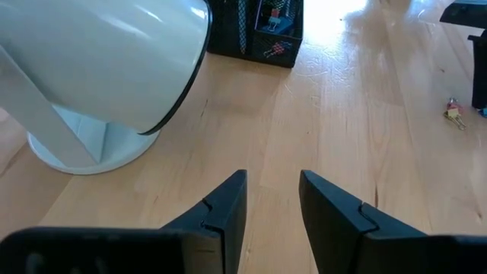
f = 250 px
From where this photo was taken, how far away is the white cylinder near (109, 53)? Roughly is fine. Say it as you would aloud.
five inches
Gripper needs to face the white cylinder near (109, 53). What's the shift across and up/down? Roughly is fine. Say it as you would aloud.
left three inches, up two inches
